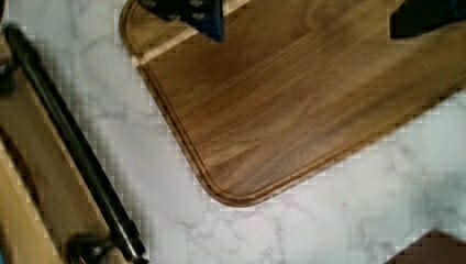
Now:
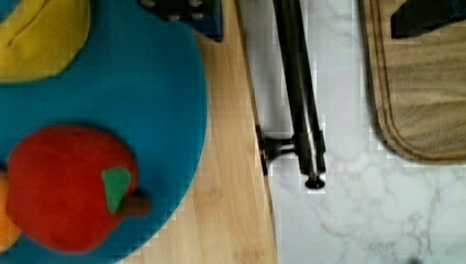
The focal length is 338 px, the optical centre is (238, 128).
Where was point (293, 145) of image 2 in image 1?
[111, 241]
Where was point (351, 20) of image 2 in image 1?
[157, 115]
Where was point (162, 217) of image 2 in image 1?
out of view
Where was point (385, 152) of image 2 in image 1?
[223, 205]
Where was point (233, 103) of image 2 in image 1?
[30, 234]
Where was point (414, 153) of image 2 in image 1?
[239, 199]
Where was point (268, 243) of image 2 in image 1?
out of view
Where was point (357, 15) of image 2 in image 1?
[160, 110]
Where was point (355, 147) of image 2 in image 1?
[199, 211]
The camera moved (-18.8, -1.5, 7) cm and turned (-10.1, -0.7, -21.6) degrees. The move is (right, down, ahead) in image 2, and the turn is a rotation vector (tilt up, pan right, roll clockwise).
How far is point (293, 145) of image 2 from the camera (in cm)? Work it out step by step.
Same point in image 1: (111, 241)
Lens distortion: small
Without the rotation = (111, 241) rotated by (10.1, 0.7, 21.6) degrees = (99, 128)
Shift in x = 99 - 293 = -194 px
Pixels from centre = 99 - 238 = -139 px
Depth = (focal length * move right - pixels from centre * move ahead) / shift = (338 * (-18.8) - (-139) * 7) / (-194) = (-6354.4 - (-973)) / (-194) = -5381.4 / (-194) = 27.7 cm
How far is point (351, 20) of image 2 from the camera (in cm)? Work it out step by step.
Same point in image 1: (157, 115)
Lens distortion: small
Without the rotation = (157, 115) rotated by (10.1, 0.7, 21.6) degrees = (181, 27)
Shift in x = 181 - 351 = -170 px
Pixels from centre = 181 - 238 = -57 px
Depth = (focal length * move right - pixels from centre * move ahead) / shift = (338 * (-18.8) - (-57) * 7) / (-170) = (-6354.4 - (-399)) / (-170) = -5955.4 / (-170) = 35.0 cm
